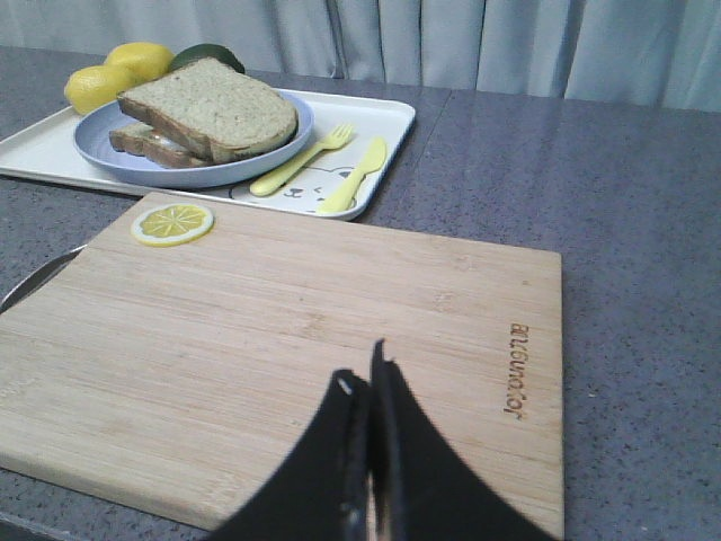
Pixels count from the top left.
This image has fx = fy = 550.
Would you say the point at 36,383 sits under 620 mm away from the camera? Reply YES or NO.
YES

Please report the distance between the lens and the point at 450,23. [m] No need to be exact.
about 0.68 m

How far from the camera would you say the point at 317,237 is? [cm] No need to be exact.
about 40 cm

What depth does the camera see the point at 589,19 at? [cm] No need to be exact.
about 64 cm

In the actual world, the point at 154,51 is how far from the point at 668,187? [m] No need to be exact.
about 0.57 m

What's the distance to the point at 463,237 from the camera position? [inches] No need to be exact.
about 17 in

